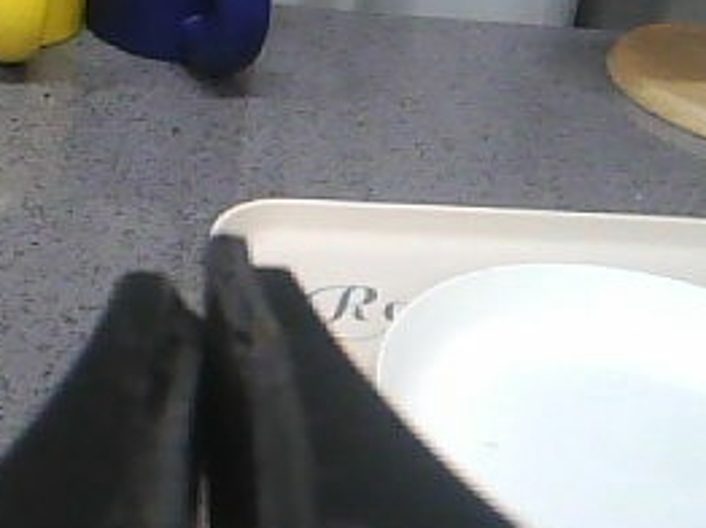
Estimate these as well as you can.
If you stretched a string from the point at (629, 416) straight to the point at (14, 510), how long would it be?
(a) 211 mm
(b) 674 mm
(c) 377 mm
(c) 377 mm
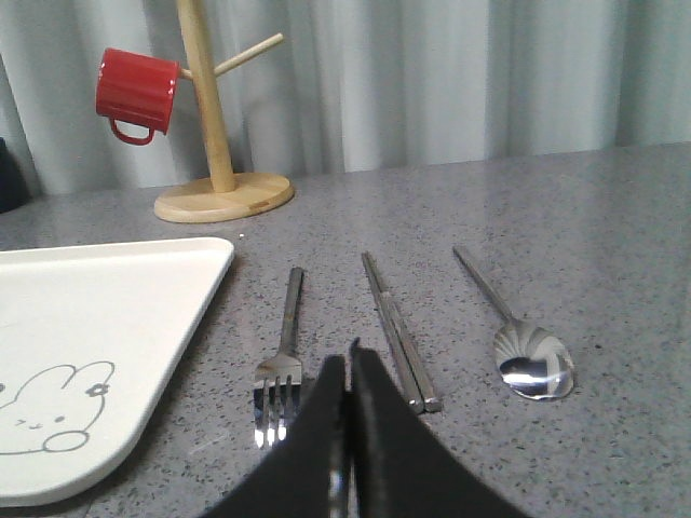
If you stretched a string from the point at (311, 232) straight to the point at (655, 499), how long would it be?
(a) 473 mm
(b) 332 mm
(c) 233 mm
(b) 332 mm
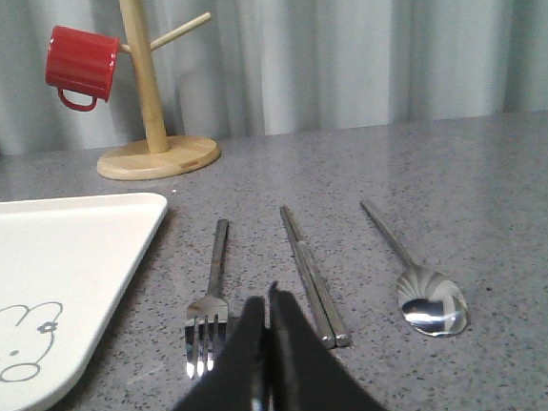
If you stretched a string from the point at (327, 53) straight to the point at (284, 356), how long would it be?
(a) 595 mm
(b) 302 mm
(a) 595 mm
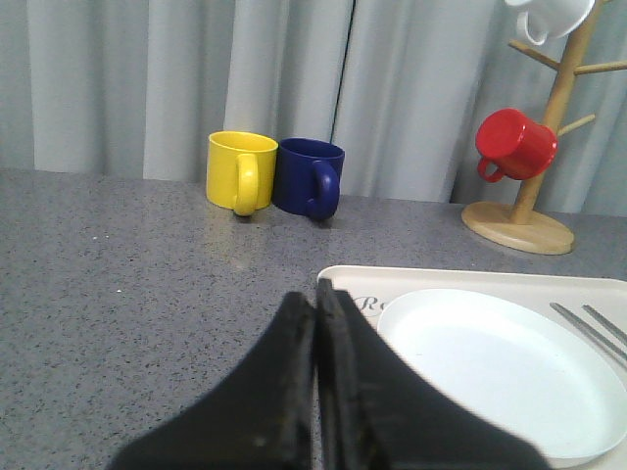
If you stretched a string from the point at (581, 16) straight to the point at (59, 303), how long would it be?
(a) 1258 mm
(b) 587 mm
(b) 587 mm
